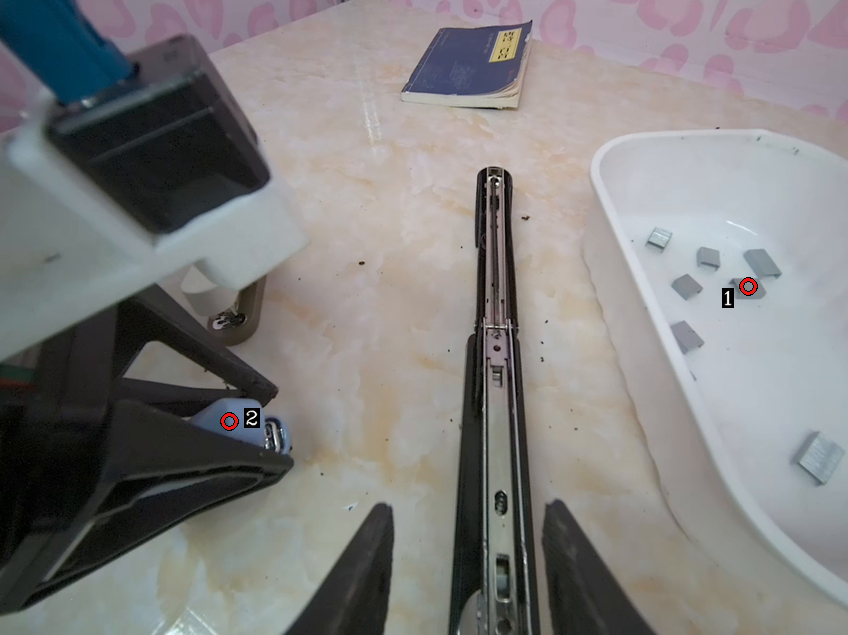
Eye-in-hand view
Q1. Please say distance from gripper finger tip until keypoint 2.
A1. I estimate 11.5 cm.

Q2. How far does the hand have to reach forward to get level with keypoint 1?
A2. About 16.0 cm along the axis.

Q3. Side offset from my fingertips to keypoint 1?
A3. 19.4 cm to the right or so.

